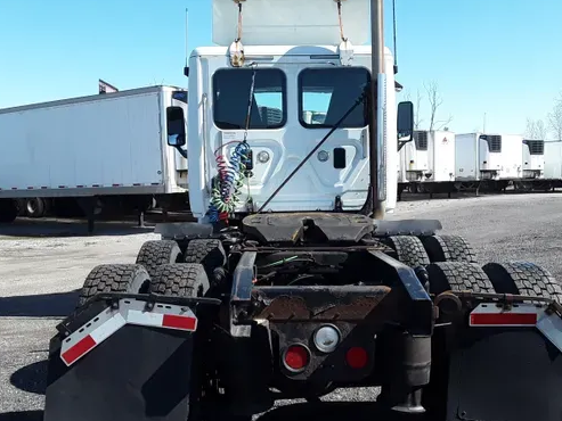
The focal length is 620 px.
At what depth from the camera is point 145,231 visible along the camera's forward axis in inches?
777

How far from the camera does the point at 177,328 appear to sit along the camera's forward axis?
117 inches

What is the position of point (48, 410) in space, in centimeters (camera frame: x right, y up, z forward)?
(-111, -95, 293)

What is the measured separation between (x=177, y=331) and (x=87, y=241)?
15.3 meters

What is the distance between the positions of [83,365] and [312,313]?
1.13 m

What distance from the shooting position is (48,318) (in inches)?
300

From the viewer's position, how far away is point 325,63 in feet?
20.3

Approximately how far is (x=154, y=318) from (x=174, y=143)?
392 centimetres

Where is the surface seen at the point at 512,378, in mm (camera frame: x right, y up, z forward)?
(1135, -825, 3028)

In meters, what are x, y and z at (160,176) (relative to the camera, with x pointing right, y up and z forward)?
(-3.39, 0.94, 17.46)

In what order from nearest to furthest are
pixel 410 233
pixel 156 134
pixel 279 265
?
pixel 279 265
pixel 410 233
pixel 156 134

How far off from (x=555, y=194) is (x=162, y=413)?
3855 centimetres

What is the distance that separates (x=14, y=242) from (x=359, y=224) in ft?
51.5

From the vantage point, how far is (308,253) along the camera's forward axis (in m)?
4.36

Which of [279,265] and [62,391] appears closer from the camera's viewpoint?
[62,391]

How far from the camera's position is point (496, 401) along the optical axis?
3.05 meters

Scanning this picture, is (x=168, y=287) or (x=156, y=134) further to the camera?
(x=156, y=134)

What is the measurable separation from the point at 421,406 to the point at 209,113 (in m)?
3.71

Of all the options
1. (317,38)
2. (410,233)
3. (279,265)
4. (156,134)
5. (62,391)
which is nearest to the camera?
(62,391)

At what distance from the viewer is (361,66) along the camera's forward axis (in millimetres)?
6090

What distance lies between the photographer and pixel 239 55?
6.10 m

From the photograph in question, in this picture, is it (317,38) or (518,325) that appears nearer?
(518,325)

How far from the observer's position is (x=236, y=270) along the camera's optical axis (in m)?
3.51
